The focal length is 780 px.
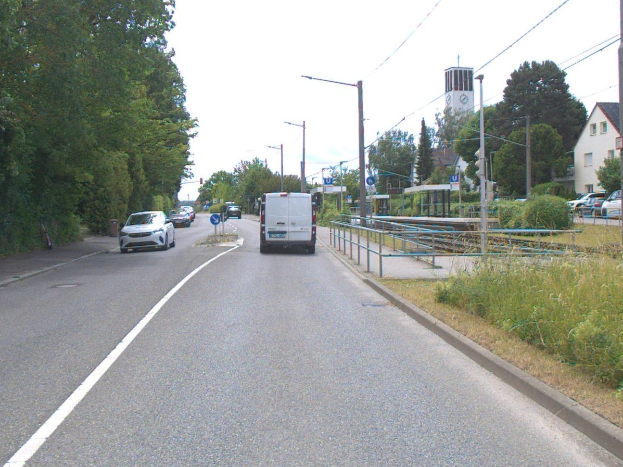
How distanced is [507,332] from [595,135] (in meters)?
72.7

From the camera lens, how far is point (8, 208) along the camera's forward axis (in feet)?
80.8

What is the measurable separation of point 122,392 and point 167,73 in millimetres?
45885

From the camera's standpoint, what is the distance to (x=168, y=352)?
27.0ft

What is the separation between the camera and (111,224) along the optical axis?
43644 millimetres

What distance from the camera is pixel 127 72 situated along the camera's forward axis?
2946cm

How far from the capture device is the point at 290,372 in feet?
24.3

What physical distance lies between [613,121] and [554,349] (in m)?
71.2

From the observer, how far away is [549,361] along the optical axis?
729cm

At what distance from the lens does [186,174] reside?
6748 cm

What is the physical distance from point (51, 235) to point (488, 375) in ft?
85.6

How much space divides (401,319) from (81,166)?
82.3 ft

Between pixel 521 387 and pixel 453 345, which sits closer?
pixel 521 387

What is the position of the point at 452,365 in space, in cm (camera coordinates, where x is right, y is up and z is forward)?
(140, -124, 781)

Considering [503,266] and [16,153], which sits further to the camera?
[16,153]

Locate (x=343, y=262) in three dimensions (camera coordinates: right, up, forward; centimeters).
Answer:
(88, -78, 2162)

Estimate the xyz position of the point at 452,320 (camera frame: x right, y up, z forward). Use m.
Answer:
(1.76, -1.03, 9.82)

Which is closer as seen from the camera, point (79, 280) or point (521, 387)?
point (521, 387)

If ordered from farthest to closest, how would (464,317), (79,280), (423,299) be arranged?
(79,280) → (423,299) → (464,317)

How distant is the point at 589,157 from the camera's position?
77542mm

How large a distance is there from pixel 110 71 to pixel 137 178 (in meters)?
34.3

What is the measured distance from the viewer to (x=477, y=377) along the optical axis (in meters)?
7.24

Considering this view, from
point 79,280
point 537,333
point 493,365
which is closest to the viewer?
point 493,365
